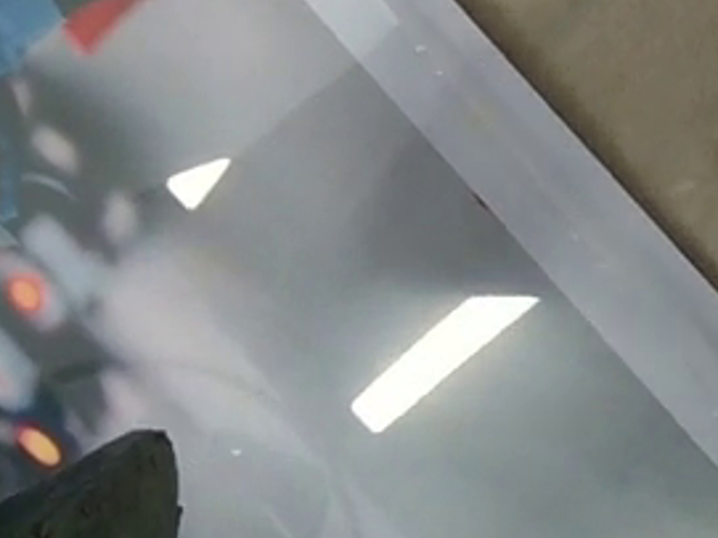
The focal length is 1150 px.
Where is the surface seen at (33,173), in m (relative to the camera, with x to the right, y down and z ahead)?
(-0.053, -0.016, 0.198)

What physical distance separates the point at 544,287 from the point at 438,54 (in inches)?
1.38

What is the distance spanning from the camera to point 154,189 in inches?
7.33

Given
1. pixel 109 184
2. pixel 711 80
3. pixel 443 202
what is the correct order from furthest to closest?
pixel 109 184, pixel 443 202, pixel 711 80

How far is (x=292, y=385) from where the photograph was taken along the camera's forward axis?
0.191m

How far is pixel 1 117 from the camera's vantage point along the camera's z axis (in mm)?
196

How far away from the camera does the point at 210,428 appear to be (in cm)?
20.6

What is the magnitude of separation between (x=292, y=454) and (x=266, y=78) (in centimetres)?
6.7

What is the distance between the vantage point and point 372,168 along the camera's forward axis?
0.163 meters

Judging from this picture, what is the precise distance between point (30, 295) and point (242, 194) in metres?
0.056

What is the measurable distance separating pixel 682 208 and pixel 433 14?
41mm

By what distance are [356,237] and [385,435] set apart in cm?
3.5

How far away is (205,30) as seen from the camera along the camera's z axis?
6.56 inches

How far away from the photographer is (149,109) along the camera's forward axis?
179 millimetres

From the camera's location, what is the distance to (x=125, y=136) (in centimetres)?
18.4

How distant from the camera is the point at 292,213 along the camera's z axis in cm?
17.4

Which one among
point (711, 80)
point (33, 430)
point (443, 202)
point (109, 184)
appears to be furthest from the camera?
point (33, 430)

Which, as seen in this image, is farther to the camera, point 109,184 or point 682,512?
point 109,184

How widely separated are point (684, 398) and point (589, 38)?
0.168 ft

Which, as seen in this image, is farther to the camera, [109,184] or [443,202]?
[109,184]

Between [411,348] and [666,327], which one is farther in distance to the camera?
[411,348]

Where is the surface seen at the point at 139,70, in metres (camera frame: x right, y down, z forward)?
(-0.032, -0.030, 0.176)

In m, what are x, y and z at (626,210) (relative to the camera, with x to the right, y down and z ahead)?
(0.035, -0.008, 0.147)
